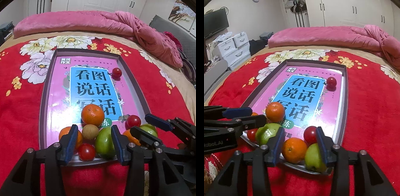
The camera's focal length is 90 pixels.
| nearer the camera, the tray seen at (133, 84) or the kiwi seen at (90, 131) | kiwi |
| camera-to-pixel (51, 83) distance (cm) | 21 |
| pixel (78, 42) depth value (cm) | 34 |
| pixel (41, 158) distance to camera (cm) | 6 |
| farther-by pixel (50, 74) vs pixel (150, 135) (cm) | 10 |
